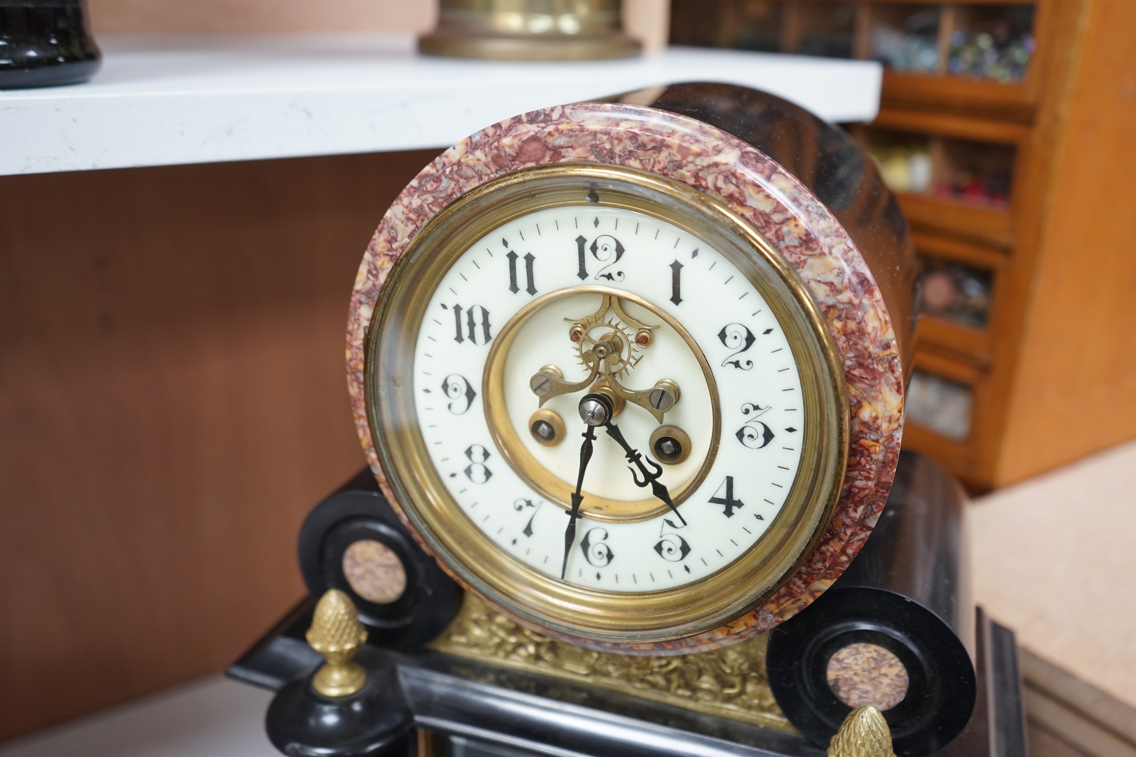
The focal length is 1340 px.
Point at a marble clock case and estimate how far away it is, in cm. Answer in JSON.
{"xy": [775, 202], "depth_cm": 38.9}
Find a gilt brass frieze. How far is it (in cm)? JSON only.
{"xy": [622, 672], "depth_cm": 47.1}
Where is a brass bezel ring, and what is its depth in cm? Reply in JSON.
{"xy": [476, 545], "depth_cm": 45.5}
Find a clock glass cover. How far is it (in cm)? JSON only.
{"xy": [606, 404], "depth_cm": 42.3}
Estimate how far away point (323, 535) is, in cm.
49.4
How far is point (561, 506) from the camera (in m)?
0.446
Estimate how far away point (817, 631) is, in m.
0.434
